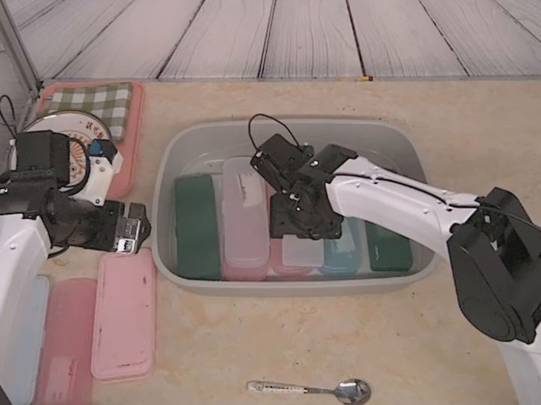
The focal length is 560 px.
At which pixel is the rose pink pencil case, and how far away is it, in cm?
(65, 376), 82.4 cm
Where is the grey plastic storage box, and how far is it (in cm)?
(204, 223), 96.5 cm
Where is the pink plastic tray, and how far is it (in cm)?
(128, 150), 111.0 cm
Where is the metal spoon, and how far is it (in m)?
(355, 392), 0.796 m
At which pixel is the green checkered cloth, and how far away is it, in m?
(108, 101), 1.185 m
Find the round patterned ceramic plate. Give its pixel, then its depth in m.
(80, 128), 1.121 m
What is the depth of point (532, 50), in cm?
122.7
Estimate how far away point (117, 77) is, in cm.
126.8
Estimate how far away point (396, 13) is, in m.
1.144
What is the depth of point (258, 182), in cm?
101.7
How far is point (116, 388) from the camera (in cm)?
82.9
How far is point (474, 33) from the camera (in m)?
1.186
